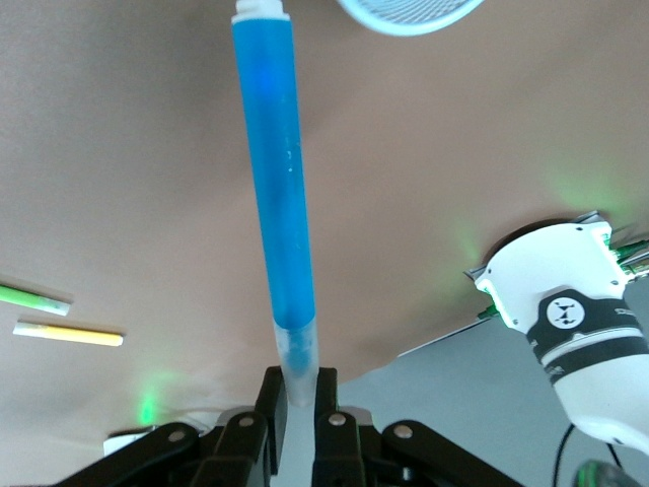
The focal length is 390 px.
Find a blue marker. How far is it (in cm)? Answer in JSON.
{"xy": [262, 29], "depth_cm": 9.0}
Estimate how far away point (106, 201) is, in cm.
37.3
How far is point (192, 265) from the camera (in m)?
0.474
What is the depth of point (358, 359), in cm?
81.1
